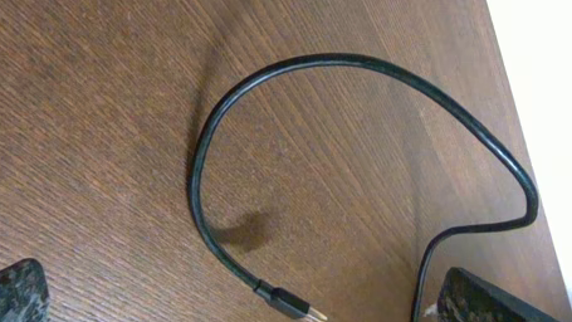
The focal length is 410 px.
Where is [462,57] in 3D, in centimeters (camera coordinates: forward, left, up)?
(37.3, -15.6, 9.3)

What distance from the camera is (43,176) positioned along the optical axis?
150 millimetres

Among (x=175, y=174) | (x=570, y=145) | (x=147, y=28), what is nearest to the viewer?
(x=147, y=28)

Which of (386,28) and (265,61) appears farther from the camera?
(386,28)

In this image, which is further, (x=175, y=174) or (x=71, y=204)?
(x=175, y=174)

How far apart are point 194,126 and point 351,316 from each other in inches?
7.91

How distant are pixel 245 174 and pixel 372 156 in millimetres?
116

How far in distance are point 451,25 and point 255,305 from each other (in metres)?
0.276

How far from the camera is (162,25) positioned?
17.4 centimetres

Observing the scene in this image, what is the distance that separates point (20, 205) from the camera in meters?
0.146

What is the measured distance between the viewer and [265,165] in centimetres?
22.9

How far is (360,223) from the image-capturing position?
0.302m

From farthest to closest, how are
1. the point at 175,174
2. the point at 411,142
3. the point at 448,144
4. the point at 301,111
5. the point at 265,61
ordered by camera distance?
1. the point at 448,144
2. the point at 411,142
3. the point at 301,111
4. the point at 265,61
5. the point at 175,174

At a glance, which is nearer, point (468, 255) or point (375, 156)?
point (375, 156)

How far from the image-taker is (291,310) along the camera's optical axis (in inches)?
9.59

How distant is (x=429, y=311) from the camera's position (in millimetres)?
401

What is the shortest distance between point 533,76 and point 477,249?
19.1 cm

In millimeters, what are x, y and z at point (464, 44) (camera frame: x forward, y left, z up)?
(373, -159, 104)

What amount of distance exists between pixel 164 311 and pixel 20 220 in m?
0.083

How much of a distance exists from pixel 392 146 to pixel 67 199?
0.233 m

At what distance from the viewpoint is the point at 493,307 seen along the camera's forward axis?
3.25 inches

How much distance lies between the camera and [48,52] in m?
0.144

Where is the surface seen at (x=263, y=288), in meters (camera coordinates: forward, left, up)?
(0.235, 0.013, -0.072)
